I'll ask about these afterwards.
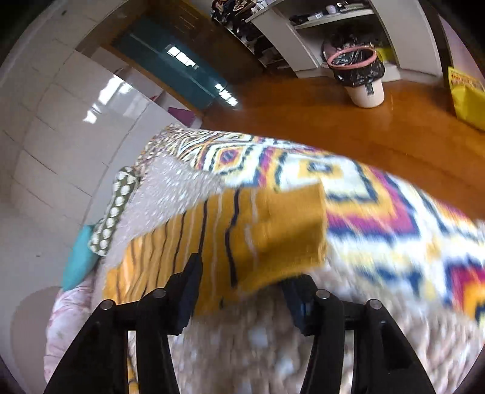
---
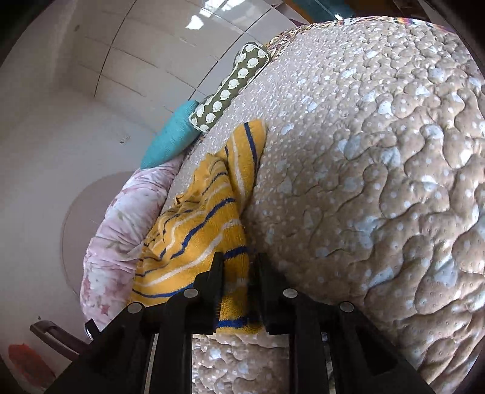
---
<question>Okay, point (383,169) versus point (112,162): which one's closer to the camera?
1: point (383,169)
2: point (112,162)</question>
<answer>1</answer>
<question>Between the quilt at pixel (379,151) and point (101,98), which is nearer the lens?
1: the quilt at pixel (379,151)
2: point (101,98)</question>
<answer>1</answer>
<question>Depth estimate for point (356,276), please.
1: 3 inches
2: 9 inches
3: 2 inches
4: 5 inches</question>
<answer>1</answer>
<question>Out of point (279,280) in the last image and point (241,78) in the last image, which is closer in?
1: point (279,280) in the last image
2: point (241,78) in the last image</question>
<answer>1</answer>
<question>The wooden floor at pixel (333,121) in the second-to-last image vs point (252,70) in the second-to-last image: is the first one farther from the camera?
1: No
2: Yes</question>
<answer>1</answer>
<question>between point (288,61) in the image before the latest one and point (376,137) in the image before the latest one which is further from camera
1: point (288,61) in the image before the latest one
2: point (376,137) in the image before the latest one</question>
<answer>1</answer>
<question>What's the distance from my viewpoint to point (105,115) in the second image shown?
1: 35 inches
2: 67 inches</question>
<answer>2</answer>
